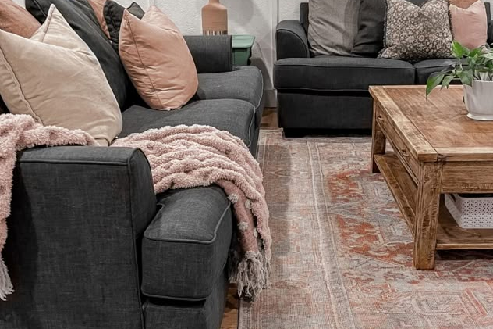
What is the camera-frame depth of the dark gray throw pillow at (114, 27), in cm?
332.6
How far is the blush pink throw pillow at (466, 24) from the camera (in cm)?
470.7
